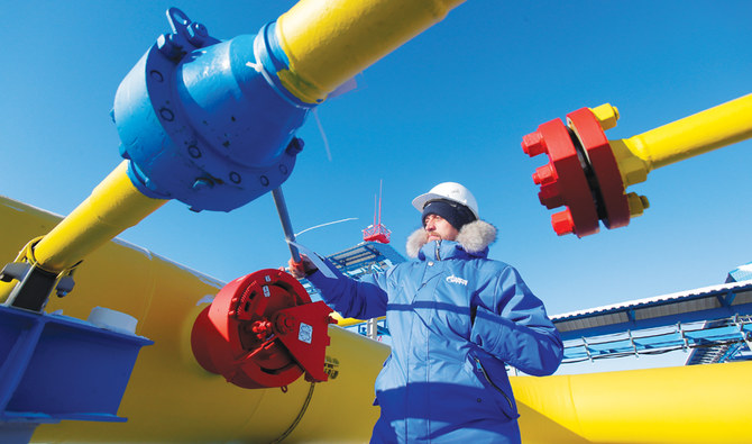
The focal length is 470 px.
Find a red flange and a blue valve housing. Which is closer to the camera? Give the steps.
Red flange: pixel (263, 332), depth ≈ 159.4 cm
Blue valve housing: pixel (209, 118), depth ≈ 82.0 cm
Depths: 82.0 < 159.4
Answer: blue valve housing
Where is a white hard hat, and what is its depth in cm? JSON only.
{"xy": [448, 195], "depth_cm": 219.2}
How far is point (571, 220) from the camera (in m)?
0.978
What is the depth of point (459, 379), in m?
1.398
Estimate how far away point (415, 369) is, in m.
1.477
